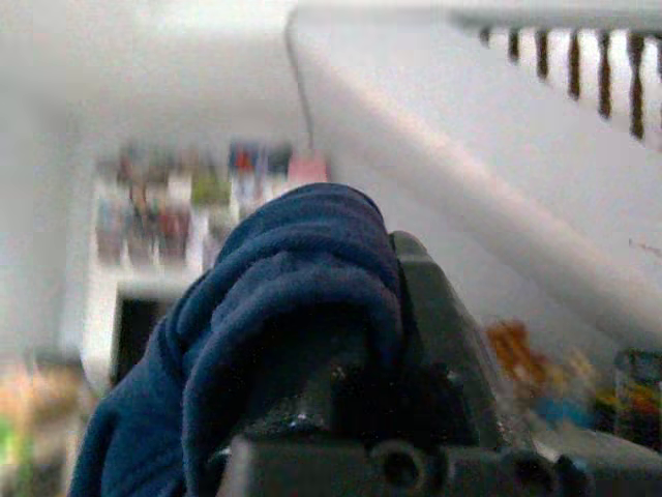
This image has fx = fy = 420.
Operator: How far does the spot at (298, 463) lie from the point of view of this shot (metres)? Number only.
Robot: 0.061
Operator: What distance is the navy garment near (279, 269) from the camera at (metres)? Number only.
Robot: 0.065
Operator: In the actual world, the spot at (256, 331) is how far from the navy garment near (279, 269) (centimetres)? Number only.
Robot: 1.0
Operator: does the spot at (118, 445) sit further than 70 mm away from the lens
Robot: Yes
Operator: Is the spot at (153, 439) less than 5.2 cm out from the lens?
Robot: No
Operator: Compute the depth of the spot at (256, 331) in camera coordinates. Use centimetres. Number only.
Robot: 6.0
